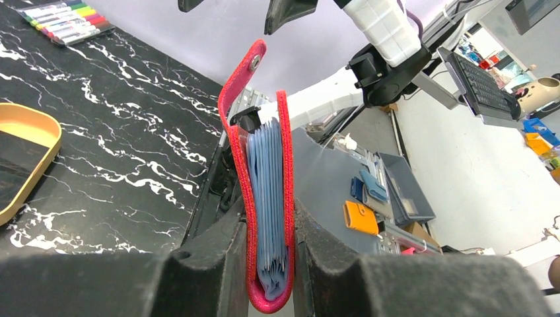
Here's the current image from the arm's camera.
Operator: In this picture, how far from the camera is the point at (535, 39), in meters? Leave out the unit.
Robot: 2.612
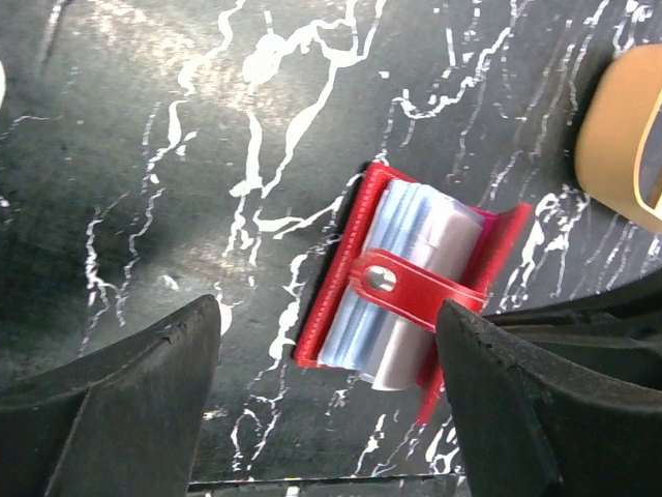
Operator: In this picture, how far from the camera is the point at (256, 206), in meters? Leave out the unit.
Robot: 0.184
